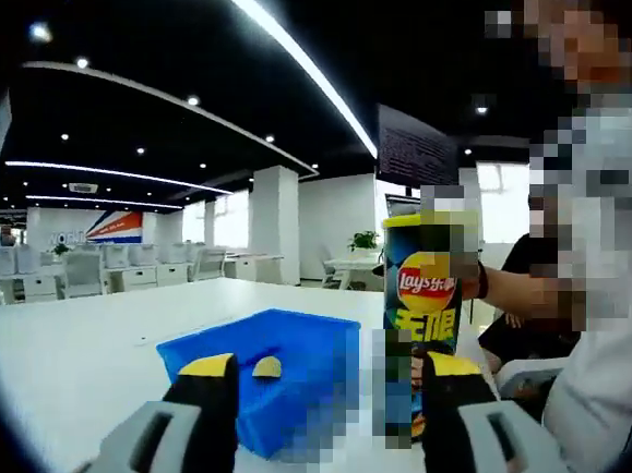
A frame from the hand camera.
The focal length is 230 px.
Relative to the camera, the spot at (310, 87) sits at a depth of 97.4 inches.
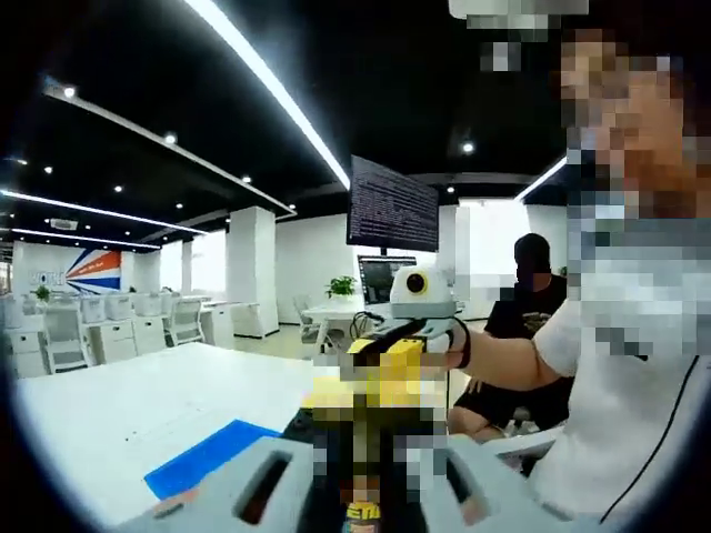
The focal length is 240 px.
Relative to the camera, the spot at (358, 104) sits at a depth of 80.4 inches.
